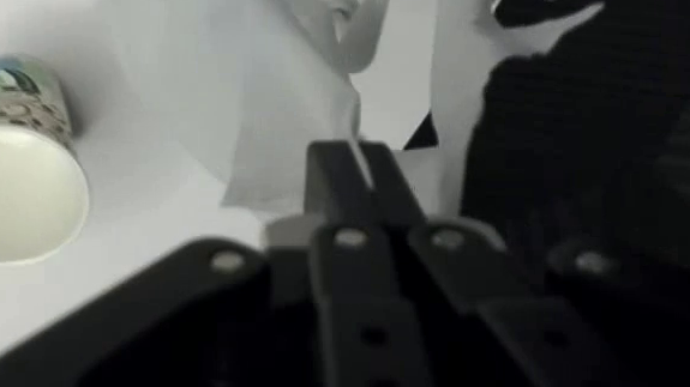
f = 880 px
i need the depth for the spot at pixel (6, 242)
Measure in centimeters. It's 44.3 centimeters away.
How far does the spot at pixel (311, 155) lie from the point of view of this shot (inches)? The depth is 6.4 inches.
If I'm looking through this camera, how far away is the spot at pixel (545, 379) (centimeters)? The spot at pixel (545, 379) sits about 9.8 centimeters away.
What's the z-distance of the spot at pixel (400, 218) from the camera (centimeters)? About 14.1 centimeters from the camera.
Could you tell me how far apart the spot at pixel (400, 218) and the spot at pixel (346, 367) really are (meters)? My estimate is 0.048 meters.
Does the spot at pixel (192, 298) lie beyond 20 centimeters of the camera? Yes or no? No.
